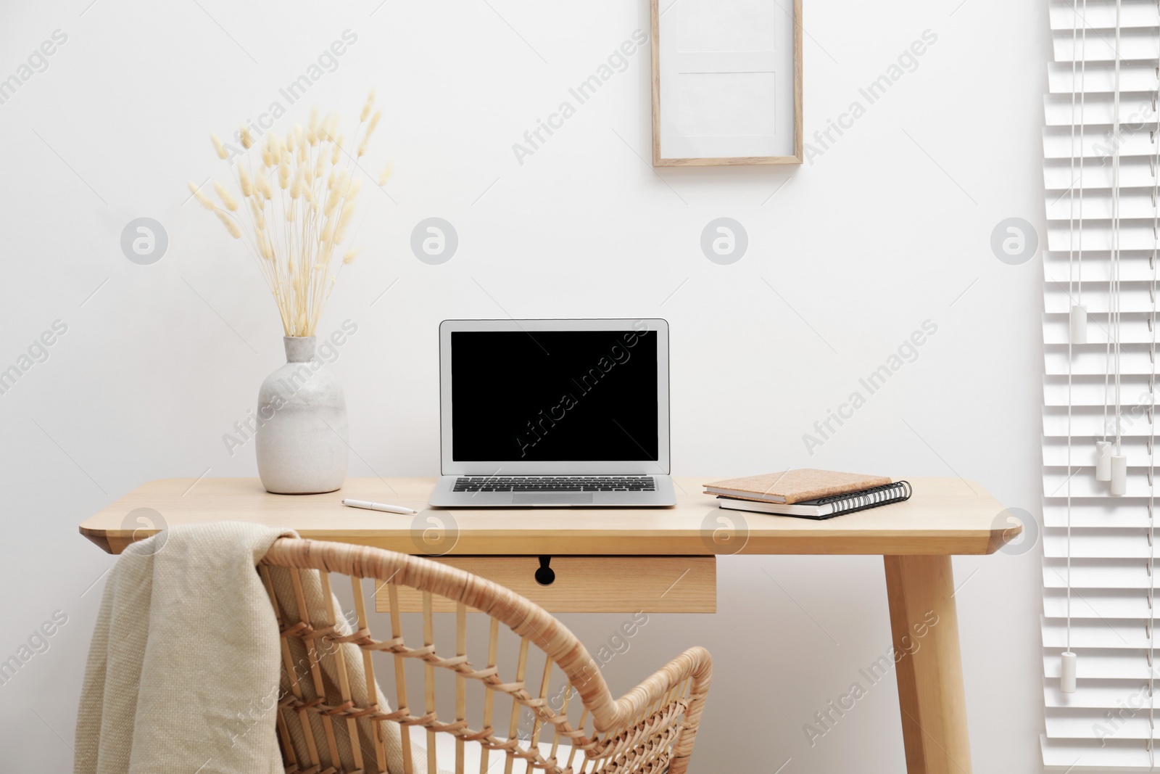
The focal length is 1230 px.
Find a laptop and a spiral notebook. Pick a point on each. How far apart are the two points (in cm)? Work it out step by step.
Laptop: at (554, 414), depth ~ 178.4 cm
Spiral notebook: at (826, 503), depth ~ 160.3 cm
Difference in the image plane ~ 37.5 cm
Depth difference = 178.4 - 160.3 = 18.1 cm
Distance = sqrt(difference in the image plane**2 + depth difference**2) = sqrt(37.5**2 + 18.1**2) = 41.6 cm
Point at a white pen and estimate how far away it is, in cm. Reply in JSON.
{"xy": [377, 506], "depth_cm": 166.8}
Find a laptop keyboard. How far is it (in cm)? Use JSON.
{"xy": [554, 483], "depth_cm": 174.7}
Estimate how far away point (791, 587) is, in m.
1.965
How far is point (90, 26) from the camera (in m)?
1.948
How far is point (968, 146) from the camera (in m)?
1.903
